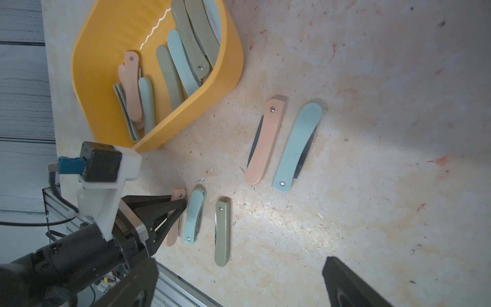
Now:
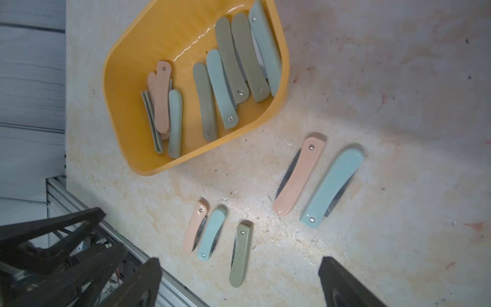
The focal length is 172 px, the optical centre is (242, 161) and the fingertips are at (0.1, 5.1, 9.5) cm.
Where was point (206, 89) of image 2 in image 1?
[170, 70]
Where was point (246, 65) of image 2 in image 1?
[203, 40]
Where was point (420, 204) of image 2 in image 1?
[383, 149]
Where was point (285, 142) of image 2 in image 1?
[250, 111]
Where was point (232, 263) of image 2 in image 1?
[215, 242]
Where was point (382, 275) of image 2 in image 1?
[358, 229]
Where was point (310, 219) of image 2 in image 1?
[280, 183]
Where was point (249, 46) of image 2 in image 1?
[203, 20]
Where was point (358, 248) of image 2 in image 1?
[331, 205]
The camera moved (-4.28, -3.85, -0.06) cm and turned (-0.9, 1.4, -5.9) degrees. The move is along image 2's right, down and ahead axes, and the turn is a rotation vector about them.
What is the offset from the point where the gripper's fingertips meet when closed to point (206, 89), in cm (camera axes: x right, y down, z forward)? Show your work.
Match in image 1: (170, 70)
Lens distortion: small
With the camera's turn undone = (170, 70) rotated by (0.9, -1.4, 5.9) degrees = (174, 58)
Disparity in x = 174 - 206 = -32 px
Pixels from centre = 174 - 242 = -68 px
Depth = (focal length * move right - pixels from centre * move ahead) / disparity = (172 * (-4.28) - (-68) * (-0.06)) / (-32) = (-736.16 - 4.08) / (-32) = -740.24 / (-32) = 23.1 cm
Right of the camera ~ -4.8 cm
Down from the camera ~ -9.1 cm
Offset = (right, down, depth) - fingertips = (-4.8, -9.1, 23.1) - (0.1, 5.1, 9.5) = (-4.9, -14.2, 13.6) cm
Between the fingers? no
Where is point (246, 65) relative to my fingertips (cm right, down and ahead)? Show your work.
Match in image 1: (203, 40)
Lens distortion: small
With the camera's turn undone = (203, 40) rotated by (0.9, -1.4, 5.9) degrees = (211, 32)
Disparity in x = 211 - 246 = -35 px
Pixels from centre = 211 - 242 = -31 px
Depth = (focal length * move right - pixels from centre * move ahead) / disparity = (172 * (-4.28) - (-31) * (-0.06)) / (-35) = (-736.16 - 1.86) / (-35) = -738.02 / (-35) = 21.1 cm
Right of the camera ~ 0.5 cm
Down from the camera ~ -11.0 cm
Offset = (right, down, depth) - fingertips = (0.5, -11.0, 21.1) - (0.1, 5.1, 9.5) = (0.4, -16.1, 11.6) cm
Between the fingers? no
